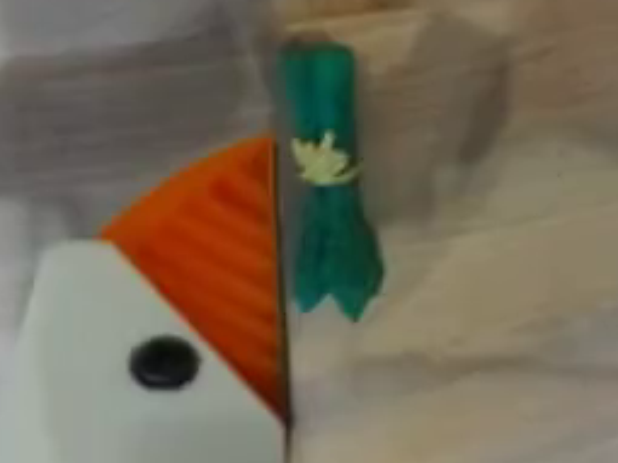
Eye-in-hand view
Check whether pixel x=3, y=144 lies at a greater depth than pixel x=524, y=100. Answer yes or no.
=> no
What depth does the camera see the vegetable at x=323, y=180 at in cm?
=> about 29.2 cm
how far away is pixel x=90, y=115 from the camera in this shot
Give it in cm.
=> about 28.4 cm
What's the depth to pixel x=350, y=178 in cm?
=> about 29.7 cm
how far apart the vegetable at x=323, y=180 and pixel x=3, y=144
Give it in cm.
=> about 10.4 cm
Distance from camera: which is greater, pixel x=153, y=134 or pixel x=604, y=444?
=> pixel x=604, y=444
